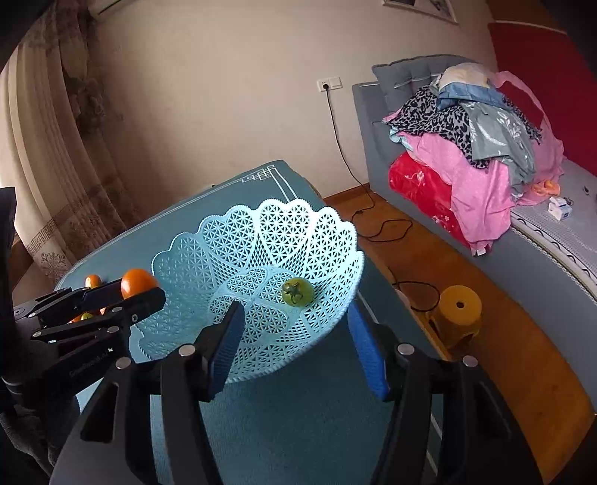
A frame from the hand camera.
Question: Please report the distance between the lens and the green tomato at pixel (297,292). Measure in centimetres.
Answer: 19.3 cm

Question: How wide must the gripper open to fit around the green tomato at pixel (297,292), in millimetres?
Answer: 29 mm

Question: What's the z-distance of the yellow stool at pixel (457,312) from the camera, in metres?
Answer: 0.667 m

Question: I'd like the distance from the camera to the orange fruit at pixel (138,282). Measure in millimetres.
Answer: 149 mm

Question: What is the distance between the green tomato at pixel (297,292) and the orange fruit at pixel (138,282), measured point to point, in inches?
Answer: 5.3 in

